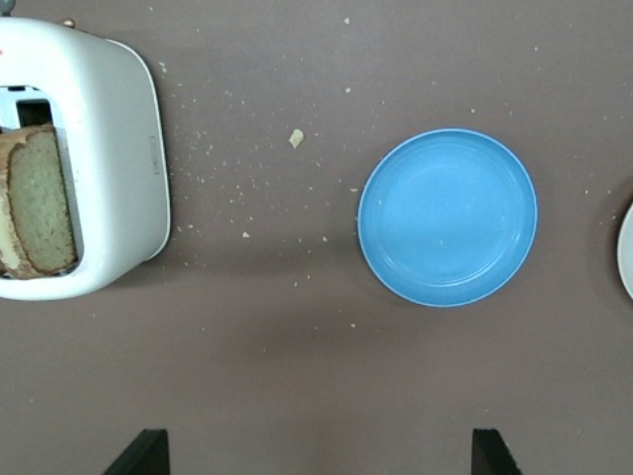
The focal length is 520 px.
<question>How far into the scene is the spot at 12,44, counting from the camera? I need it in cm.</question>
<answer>39.9 cm.</answer>
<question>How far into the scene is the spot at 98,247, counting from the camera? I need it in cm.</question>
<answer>43.4 cm.</answer>
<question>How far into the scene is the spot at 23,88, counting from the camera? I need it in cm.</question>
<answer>41.1 cm.</answer>
